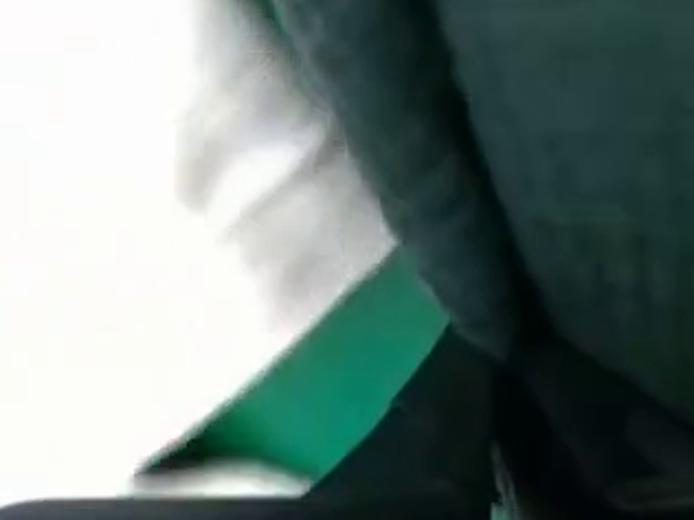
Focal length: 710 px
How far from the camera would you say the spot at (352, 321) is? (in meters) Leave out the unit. 0.141
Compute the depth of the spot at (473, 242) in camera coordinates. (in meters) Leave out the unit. 0.104
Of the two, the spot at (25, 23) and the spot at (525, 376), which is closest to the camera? spot at (525, 376)
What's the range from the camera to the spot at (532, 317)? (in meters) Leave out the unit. 0.104
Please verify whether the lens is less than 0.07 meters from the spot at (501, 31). nope
